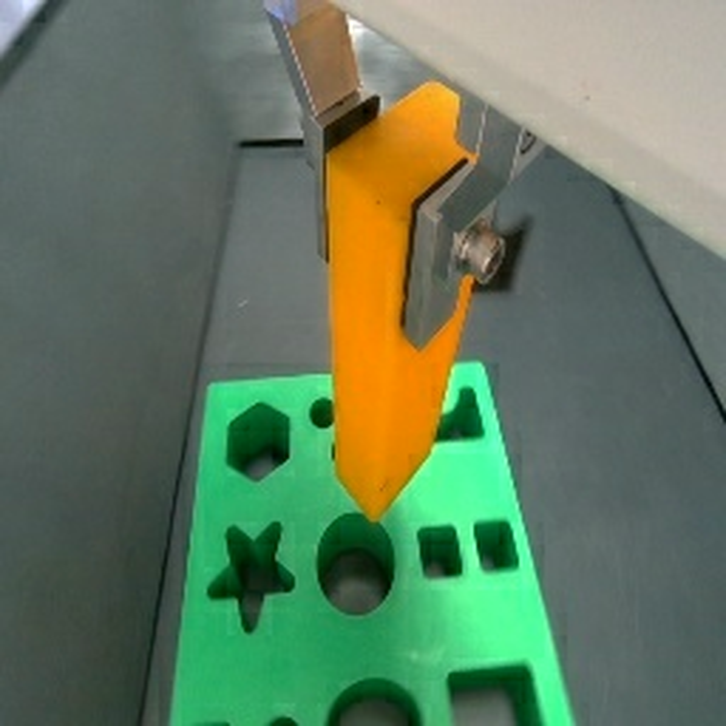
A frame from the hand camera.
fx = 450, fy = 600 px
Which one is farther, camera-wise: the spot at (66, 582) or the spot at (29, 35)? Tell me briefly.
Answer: It would be the spot at (29, 35).
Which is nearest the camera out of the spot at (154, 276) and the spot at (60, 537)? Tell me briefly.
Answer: Going with the spot at (60, 537).
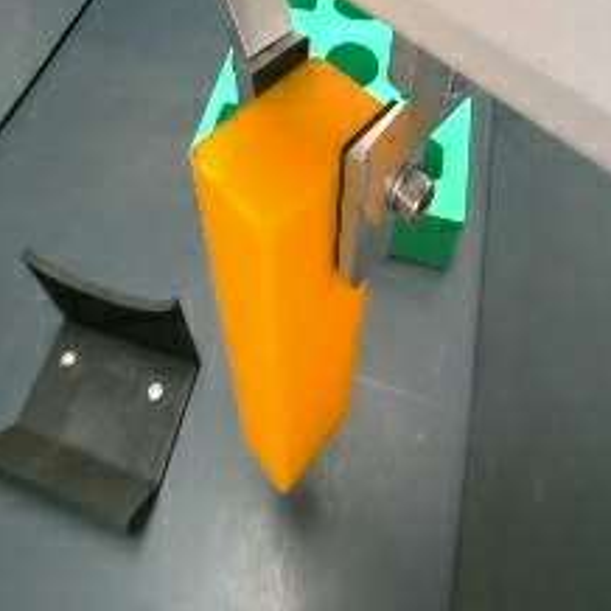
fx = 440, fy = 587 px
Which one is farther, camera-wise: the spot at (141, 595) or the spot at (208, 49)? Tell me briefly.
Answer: It would be the spot at (208, 49).
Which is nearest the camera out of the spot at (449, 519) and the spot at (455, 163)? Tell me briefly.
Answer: Going with the spot at (449, 519).
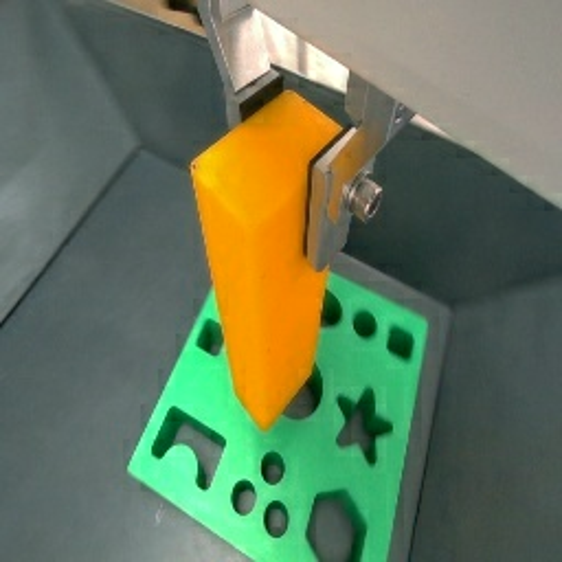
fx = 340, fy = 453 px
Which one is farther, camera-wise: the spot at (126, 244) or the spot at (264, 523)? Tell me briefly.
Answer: It would be the spot at (126, 244).
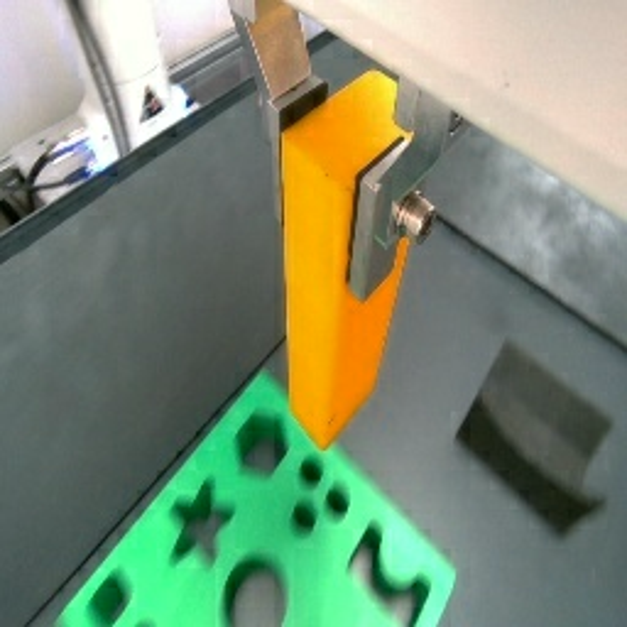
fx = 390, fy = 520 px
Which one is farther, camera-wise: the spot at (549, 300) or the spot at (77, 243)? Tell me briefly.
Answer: It would be the spot at (549, 300).
